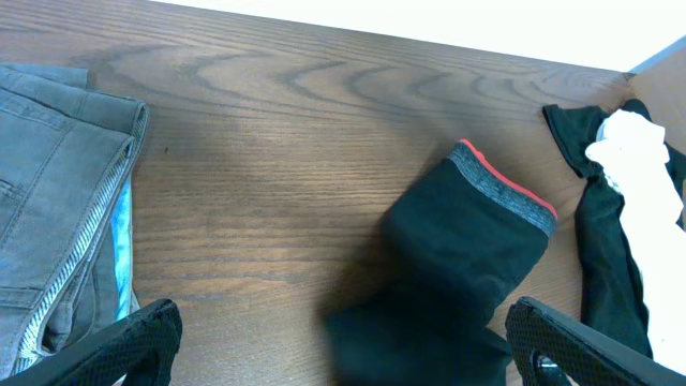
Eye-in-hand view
From the lens, the grey garment seen at (72,129) is about 25.1 centimeters away.
The gripper's vertical error to the grey garment seen at (72,129), expressed in its own frame, is 0.4 centimeters up.
I need to move sideways to line up with the grey garment seen at (72,129), and the move is 19.9 centimeters to the left.
